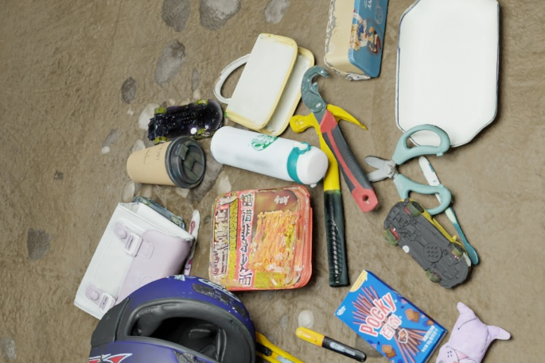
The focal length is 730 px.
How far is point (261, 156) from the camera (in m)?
1.151
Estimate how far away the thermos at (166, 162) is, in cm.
130.3
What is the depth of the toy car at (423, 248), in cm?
107.0
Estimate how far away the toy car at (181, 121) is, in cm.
132.7
